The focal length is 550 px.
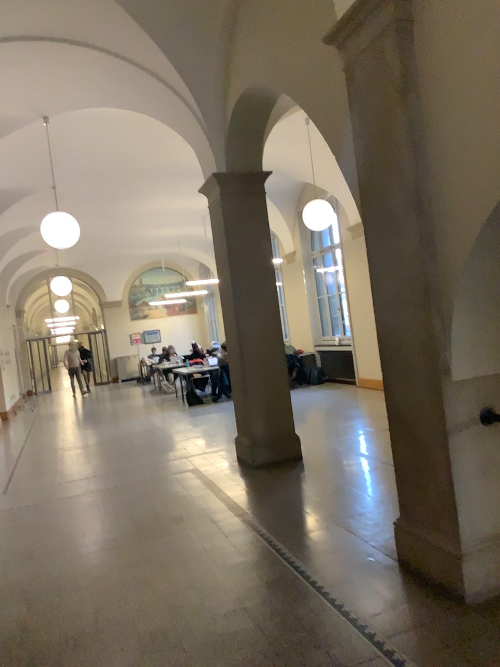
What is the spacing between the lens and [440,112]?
2750 millimetres

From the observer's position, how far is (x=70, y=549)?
4246mm

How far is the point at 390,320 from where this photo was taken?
3.20 meters

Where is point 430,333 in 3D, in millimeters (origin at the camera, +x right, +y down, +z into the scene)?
(969, 39, 2959)

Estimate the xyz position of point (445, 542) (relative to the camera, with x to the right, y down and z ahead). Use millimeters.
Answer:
(1054, 1157, 2965)

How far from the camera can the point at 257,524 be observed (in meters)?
4.23

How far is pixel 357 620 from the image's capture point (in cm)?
279

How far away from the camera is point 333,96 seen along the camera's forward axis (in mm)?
3742

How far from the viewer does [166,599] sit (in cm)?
326

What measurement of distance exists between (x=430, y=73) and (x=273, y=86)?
2.14 metres

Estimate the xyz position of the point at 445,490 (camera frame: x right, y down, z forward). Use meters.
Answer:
(1.06, 0.88, 2.99)

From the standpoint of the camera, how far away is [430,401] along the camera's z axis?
10.0 feet

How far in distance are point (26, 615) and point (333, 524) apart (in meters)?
2.13

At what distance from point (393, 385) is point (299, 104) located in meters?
2.32

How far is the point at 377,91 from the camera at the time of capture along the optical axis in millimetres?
3062

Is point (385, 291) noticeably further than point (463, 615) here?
Yes

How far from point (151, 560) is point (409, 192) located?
2942mm

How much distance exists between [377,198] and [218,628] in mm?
2509

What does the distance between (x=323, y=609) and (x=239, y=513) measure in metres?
1.65
